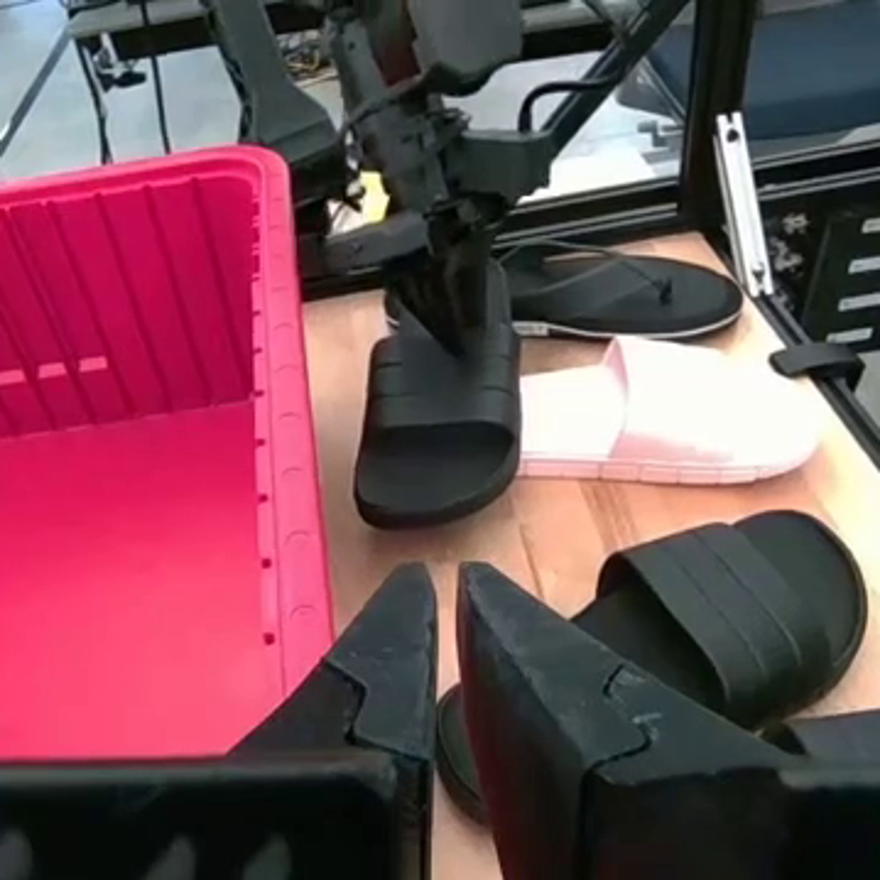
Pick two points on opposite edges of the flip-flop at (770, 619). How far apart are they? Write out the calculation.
True size ≈ 12.0 cm
Endpoints: (638, 547), (849, 662)
Size in pixels = sqrt((849 - 638)^2 + (662 - 547)^2) = 240 px
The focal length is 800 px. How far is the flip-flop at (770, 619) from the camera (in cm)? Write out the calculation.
Distance from the camera = focal length * true size / size in pixels = 800 * 12.0 / 240 = 40.0 cm
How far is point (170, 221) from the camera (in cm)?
54.2
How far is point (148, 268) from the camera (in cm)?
56.2
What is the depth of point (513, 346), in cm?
54.3
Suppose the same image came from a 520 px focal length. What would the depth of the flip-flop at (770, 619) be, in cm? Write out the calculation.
Distance from the camera = focal length * true size / size in pixels = 520 * 12.0 / 240 = 26.0 cm
